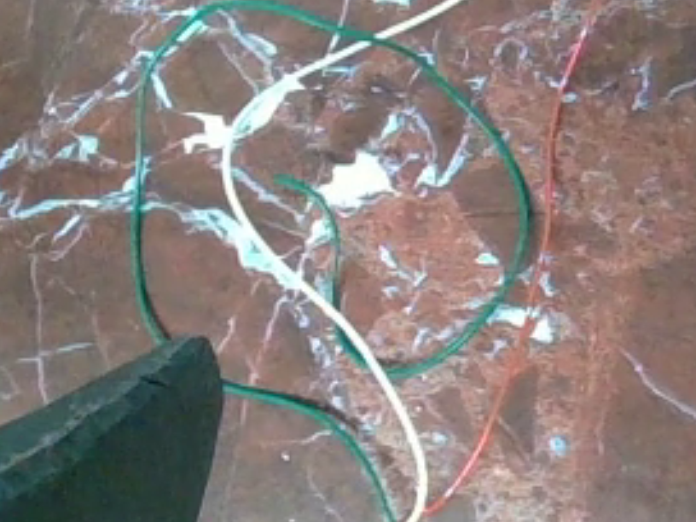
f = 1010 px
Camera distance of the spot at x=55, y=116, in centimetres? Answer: roughly 34.1 cm
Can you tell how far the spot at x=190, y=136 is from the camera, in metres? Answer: roughly 0.318 m
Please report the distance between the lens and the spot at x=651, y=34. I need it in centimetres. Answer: roughly 25.9 cm
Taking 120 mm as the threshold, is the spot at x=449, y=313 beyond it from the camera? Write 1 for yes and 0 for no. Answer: 1
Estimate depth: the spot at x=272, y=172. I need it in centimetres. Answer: roughly 30.4 cm
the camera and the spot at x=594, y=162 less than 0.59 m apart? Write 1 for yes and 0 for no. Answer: 1
